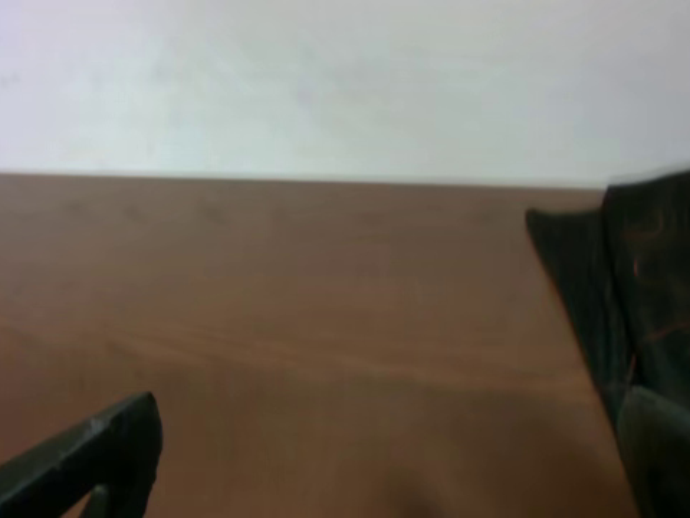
> So how far away from us is the point at (220, 297) in this picture? A rough figure will do. Spell it out.
four hundred twenty-five millimetres
> Tell me if the point at (102, 173) is nearer to the camera than 1200 millimetres. (yes/no)
yes
> I want the one farther from the camera, the point at (117, 494) or the point at (467, 278).
the point at (467, 278)
